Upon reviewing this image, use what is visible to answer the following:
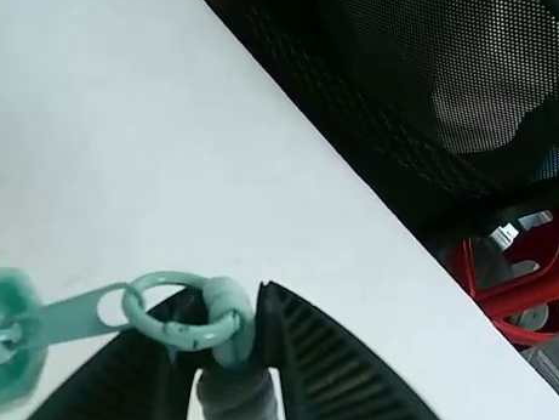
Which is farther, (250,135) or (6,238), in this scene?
(250,135)

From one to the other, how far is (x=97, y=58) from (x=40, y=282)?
0.187 m

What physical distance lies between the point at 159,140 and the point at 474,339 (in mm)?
322

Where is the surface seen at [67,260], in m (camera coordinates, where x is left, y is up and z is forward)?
(0.133, -0.032, 0.342)

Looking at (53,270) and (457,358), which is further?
(457,358)

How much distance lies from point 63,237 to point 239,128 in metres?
0.179

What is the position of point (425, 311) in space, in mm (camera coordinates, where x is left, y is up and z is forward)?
(-126, -88, 475)

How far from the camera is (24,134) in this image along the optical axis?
36.7 cm

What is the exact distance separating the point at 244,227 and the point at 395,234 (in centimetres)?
15.6

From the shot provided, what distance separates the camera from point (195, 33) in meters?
0.491

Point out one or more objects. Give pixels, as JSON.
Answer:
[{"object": "pull ring", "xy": [171, 307]}, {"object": "black mesh chair", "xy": [444, 75]}]

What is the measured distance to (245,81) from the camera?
1.619 feet

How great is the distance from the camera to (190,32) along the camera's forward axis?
1.603ft

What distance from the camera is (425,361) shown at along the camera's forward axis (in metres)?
0.450

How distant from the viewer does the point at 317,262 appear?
44.0 centimetres

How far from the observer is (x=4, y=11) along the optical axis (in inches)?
15.83

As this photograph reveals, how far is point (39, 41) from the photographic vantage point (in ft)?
1.329
